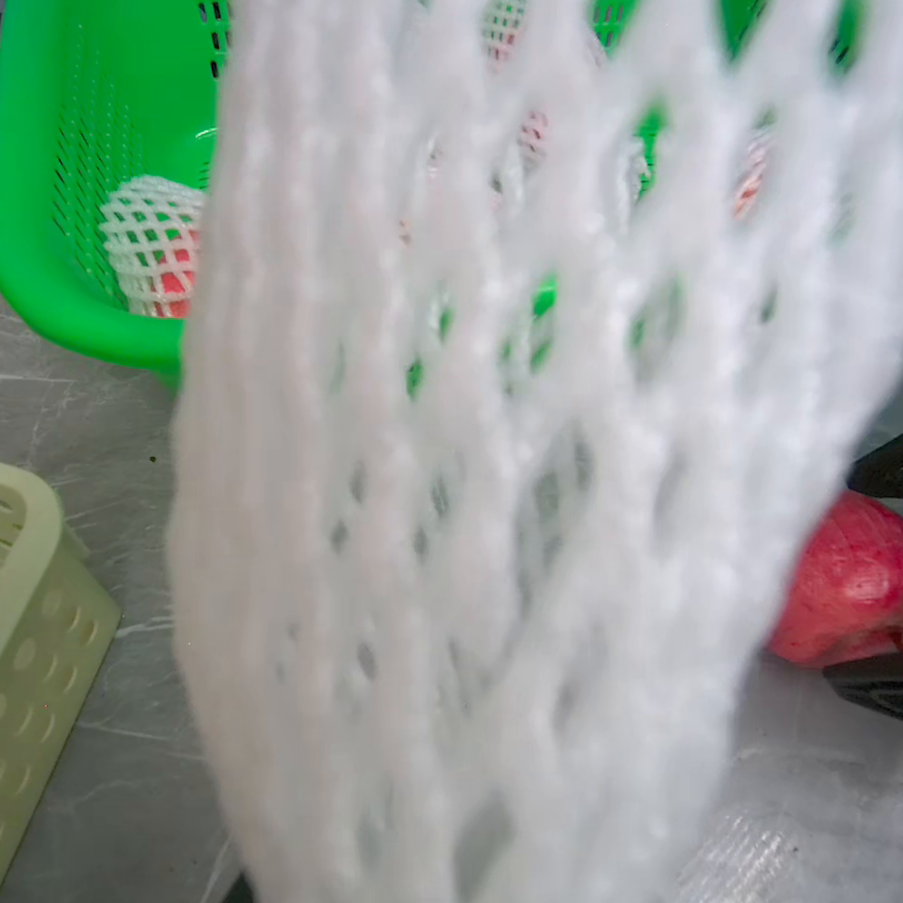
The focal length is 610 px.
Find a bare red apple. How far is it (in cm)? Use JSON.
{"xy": [869, 580], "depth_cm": 19.2}
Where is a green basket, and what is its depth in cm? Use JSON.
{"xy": [118, 32], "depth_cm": 28.7}
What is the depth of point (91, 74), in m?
0.26
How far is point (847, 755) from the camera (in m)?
0.23
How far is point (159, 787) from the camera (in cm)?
20.6
